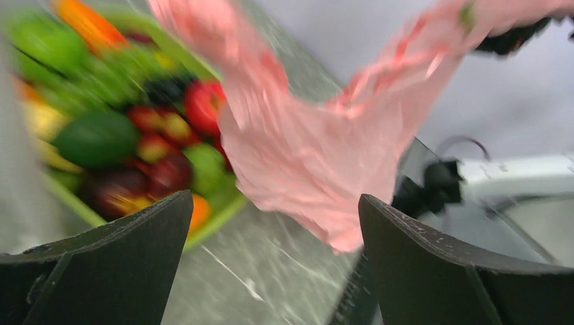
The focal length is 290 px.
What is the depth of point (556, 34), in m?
0.587
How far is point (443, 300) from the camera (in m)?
0.069
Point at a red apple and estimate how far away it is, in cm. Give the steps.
Location: (204, 98)
Opposite edges: (198, 130), (209, 81)
Size in the image = √((209 − 198)² + (130 − 81)²) = 50 px
Real size ≈ 6.9 cm
Distance = focal length × real size ÷ size in the image = 290 × 6.9 ÷ 50 = 40.0 cm
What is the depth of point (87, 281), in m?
0.072
